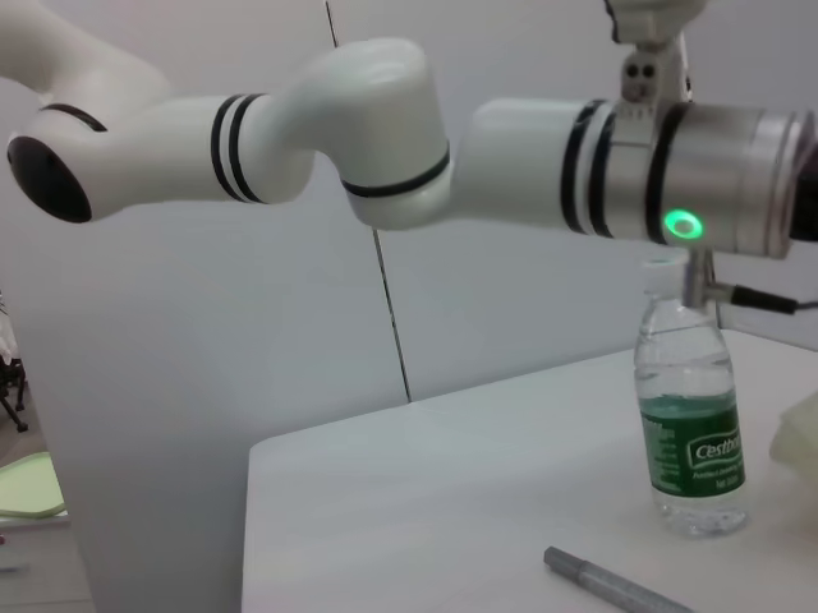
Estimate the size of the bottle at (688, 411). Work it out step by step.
True span ≈ 17.6 cm
Opposite edges: (670, 261), (703, 536)
Apparent span = √((703 − 670)² + (536 − 261)²) = 277 px
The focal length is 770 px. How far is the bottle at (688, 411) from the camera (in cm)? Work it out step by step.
Depth = focal length × true span ÷ apparent span = 770 × 17.6 ÷ 277 = 48.9 cm
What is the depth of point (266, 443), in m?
0.860
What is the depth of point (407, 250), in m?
0.901
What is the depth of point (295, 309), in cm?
88.2
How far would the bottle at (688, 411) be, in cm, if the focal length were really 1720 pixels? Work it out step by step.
Depth = focal length × true span ÷ apparent span = 1720 × 17.6 ÷ 277 = 109.3 cm
